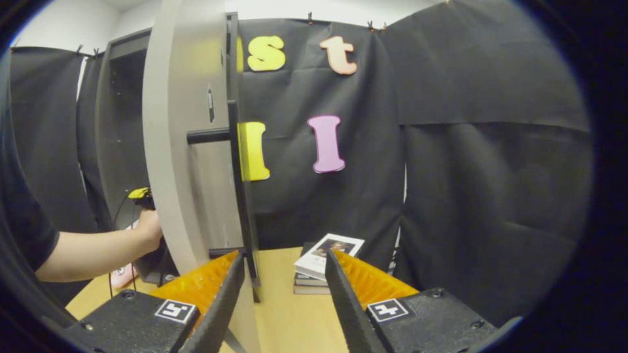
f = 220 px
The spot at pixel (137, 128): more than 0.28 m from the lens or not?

Yes.

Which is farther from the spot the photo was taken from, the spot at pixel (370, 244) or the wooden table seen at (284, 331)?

It would be the spot at pixel (370, 244).

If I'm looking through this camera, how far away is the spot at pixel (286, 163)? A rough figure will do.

Looks like 1.00 m.

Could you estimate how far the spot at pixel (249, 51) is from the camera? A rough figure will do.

About 0.86 m from the camera.

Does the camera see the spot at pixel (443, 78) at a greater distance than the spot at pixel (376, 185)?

No.

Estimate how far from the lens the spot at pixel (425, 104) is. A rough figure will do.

I'd estimate 0.90 m.

